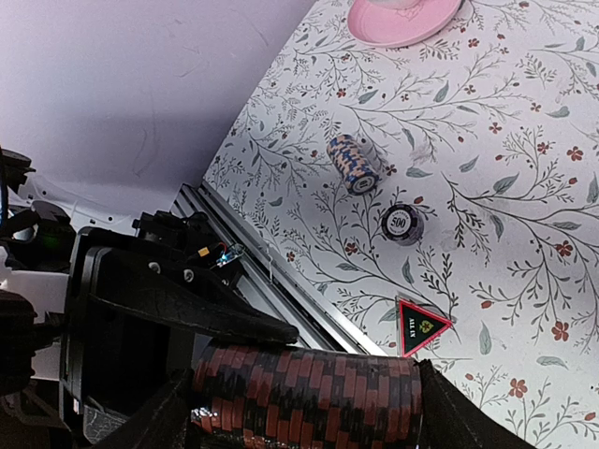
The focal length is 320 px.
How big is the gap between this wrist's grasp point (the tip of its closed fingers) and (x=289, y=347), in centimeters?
1.4

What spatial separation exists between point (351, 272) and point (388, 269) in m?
0.047

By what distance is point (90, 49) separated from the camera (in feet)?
1.420

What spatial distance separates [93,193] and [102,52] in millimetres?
288

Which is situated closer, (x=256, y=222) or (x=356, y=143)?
(x=356, y=143)

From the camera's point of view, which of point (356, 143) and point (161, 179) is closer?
point (356, 143)

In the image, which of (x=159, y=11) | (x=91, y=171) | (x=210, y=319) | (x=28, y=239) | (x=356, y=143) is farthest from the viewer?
(x=91, y=171)

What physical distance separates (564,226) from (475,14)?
310mm

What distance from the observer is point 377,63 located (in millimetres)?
420

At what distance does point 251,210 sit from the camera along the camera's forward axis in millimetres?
504

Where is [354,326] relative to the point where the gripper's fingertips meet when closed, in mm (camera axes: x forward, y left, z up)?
(244, -58, -63)

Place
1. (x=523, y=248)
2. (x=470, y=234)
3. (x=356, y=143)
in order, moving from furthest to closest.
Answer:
(x=356, y=143) → (x=470, y=234) → (x=523, y=248)

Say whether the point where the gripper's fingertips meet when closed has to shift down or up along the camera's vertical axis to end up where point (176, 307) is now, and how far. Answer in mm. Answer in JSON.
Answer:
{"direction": "up", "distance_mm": 23}

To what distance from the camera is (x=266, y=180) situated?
501mm

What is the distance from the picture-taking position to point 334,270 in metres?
0.375

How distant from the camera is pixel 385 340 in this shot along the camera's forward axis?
0.311m

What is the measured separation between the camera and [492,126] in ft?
0.956

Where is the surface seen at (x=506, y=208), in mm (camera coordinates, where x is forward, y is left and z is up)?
(266, -200, 14)

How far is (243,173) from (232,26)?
329mm

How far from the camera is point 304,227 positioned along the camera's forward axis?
42.4 centimetres

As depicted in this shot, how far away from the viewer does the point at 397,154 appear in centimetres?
36.2

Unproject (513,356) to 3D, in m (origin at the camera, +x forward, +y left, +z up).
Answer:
(0.224, -0.190, -0.120)

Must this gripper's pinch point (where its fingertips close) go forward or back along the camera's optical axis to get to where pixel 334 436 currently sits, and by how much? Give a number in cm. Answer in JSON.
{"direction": "back", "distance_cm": 1.9}

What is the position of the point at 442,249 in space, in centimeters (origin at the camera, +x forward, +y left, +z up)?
(29.9, -14.2, -2.7)

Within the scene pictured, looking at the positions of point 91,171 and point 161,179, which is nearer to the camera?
point 91,171

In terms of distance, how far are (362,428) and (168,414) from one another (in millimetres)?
53

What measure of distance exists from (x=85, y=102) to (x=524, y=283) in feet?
2.343
